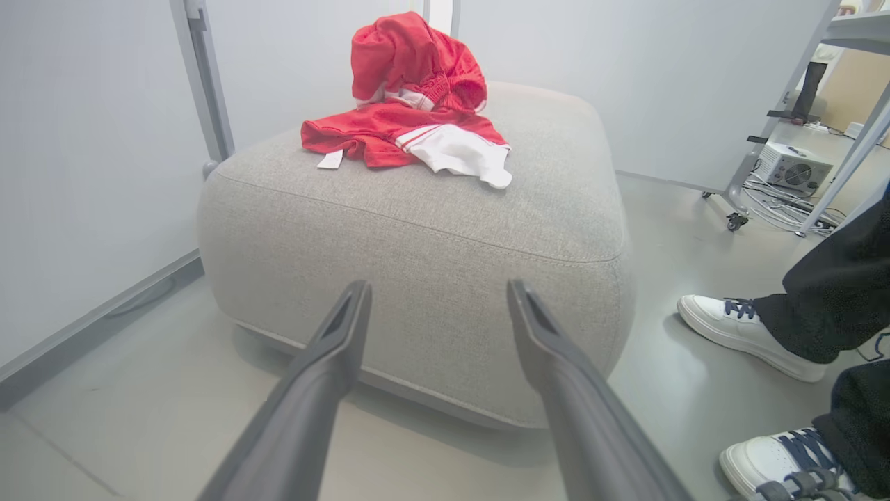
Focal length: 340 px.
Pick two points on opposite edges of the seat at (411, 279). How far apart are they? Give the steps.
Actual size ≈ 54.2 cm
Edges: (235, 322), (628, 228)
Size in pixels = √((628 − 235)² + (322 − 228)²) = 404 px
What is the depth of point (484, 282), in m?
0.333
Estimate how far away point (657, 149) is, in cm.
130.2
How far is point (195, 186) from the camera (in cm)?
67.0
